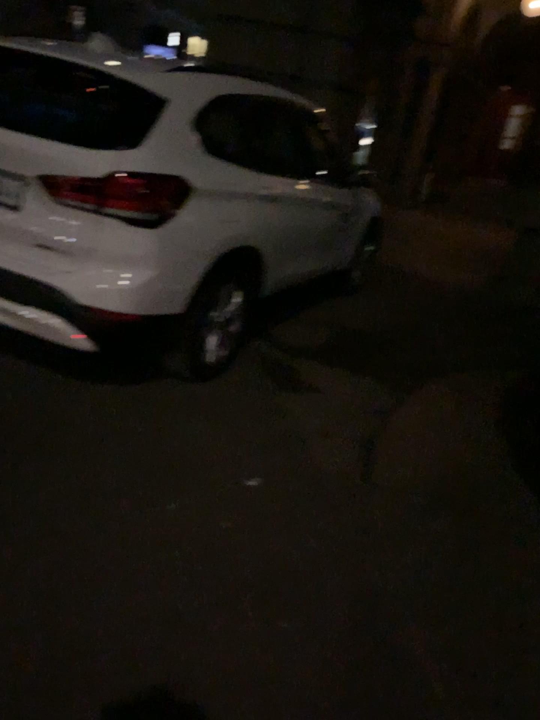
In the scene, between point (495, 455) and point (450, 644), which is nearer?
point (450, 644)

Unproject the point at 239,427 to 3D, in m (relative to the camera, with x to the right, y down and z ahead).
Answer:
(-0.14, 0.35, 2.81)

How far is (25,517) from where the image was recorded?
1.95m

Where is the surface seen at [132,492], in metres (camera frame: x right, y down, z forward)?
(-0.50, 0.51, 2.19)

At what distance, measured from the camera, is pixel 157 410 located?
2.79 metres

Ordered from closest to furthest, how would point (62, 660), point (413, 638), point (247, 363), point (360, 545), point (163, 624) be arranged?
1. point (62, 660)
2. point (163, 624)
3. point (413, 638)
4. point (360, 545)
5. point (247, 363)

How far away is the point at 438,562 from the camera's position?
2.18 m

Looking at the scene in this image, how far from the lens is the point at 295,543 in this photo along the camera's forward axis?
2121 mm

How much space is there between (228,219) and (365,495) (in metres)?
1.37

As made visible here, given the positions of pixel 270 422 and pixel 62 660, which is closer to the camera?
pixel 62 660

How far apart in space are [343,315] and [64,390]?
251 centimetres

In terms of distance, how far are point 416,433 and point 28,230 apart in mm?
2080

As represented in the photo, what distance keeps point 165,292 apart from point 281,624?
4.62 feet

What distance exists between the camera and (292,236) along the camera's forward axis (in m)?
3.42

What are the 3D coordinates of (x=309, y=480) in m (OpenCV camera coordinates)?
(0.17, 0.54, 2.51)

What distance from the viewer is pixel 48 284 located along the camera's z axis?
2.56m

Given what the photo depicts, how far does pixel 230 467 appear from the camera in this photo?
248 centimetres

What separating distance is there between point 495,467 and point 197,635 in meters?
1.82

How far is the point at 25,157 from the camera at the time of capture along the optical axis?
2.50 meters

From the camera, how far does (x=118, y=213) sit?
247 centimetres

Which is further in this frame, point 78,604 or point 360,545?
point 360,545

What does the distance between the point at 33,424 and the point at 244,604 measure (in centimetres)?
119

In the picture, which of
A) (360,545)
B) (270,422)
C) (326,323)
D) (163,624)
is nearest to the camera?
(163,624)
